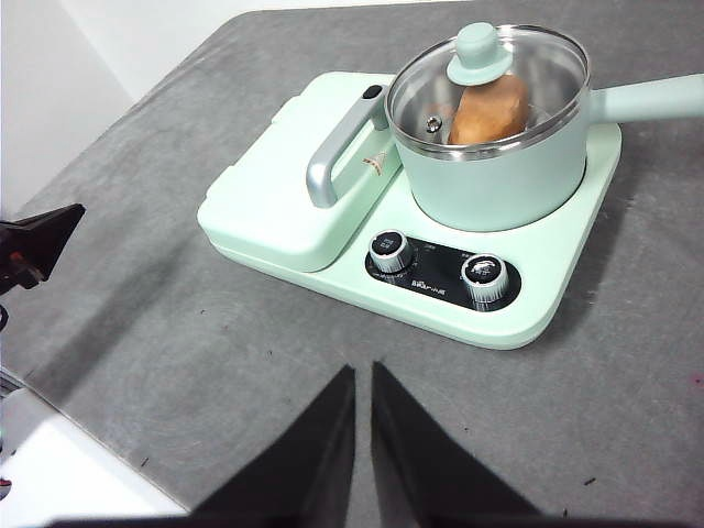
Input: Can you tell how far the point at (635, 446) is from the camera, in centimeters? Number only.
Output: 33.3
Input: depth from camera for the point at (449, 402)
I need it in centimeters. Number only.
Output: 39.0
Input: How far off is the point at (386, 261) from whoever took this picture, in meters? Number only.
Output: 0.406
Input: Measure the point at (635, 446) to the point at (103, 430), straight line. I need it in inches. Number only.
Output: 17.8
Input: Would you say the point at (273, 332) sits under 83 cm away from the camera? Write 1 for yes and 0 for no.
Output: 1
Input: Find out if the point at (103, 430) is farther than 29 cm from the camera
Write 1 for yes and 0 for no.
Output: 1
